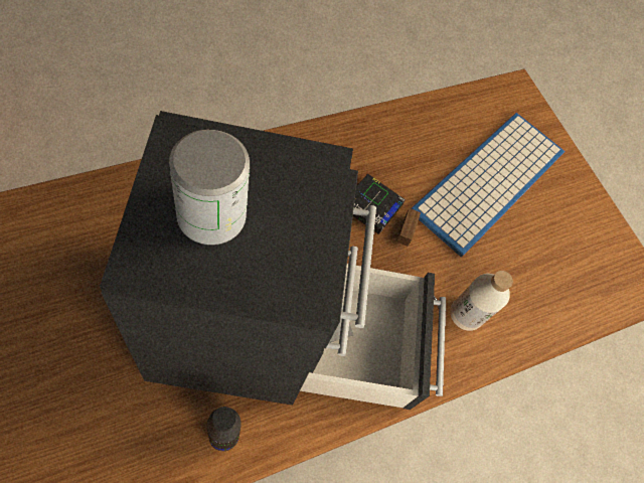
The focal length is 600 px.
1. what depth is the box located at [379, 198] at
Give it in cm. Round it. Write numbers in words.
one hundred eleven centimetres
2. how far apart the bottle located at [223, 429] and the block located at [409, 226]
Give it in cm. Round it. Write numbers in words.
fifty centimetres
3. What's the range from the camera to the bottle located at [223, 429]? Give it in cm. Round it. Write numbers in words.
seventy-seven centimetres
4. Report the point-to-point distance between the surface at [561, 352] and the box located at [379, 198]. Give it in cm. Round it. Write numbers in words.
forty-two centimetres
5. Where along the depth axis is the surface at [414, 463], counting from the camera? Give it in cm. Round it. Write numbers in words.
one hundred eighty-four centimetres
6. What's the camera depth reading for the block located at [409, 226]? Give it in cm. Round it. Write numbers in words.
one hundred nine centimetres
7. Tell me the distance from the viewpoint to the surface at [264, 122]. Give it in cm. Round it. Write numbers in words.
two hundred thirty-three centimetres
